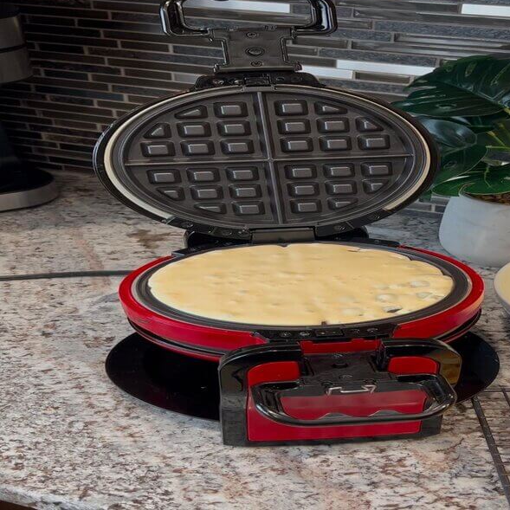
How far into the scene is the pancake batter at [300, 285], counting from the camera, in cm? roughly 73.8 cm
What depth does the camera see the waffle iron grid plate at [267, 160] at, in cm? roughly 81.5 cm
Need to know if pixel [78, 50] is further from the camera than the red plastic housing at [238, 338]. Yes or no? yes
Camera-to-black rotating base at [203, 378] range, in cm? roughly 70.2 cm
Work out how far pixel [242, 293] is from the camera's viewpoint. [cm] roughly 72.1 cm
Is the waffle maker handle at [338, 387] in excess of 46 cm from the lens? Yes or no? yes
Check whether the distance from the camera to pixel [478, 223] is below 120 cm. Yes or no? yes
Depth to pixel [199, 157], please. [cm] roughly 81.1 cm
